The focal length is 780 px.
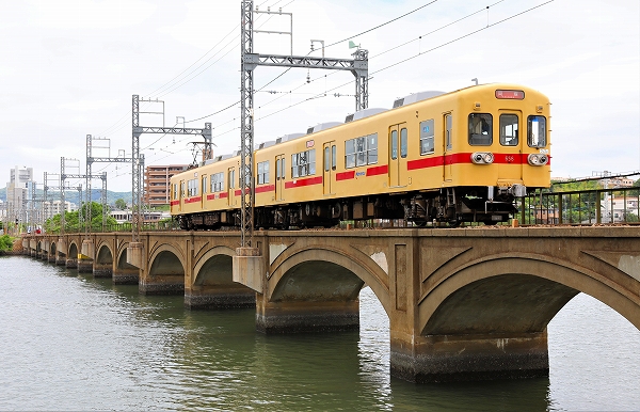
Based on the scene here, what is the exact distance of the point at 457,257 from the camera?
1875 centimetres

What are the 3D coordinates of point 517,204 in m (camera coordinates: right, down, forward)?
(5.66, -0.05, 22.22)

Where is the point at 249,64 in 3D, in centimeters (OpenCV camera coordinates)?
(-274, -545, 2994)

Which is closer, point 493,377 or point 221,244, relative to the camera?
point 493,377

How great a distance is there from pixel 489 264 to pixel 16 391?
14106 millimetres

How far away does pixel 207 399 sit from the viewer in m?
20.9

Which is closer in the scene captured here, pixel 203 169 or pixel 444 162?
pixel 444 162

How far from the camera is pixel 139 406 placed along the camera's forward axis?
67.3 feet

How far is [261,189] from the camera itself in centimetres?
3491

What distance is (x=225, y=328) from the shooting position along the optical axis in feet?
115

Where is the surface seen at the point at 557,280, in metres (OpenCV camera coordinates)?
(4.71, 1.47, 15.40)

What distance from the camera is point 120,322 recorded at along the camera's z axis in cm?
3781

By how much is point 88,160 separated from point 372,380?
58195mm

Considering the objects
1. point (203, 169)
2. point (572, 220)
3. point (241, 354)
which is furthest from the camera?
point (203, 169)

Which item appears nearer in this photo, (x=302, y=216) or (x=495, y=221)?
(x=495, y=221)

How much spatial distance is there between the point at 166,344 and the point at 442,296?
1519 cm

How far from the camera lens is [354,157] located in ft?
86.0

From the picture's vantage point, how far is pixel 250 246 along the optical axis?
3175cm

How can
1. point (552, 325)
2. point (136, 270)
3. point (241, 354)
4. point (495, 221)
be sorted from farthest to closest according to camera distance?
point (136, 270) → point (552, 325) → point (241, 354) → point (495, 221)

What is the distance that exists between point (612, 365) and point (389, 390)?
781 centimetres

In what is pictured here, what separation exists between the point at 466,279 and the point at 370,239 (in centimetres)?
517

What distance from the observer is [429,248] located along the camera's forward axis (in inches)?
786

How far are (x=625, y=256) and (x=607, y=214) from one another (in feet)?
10.4
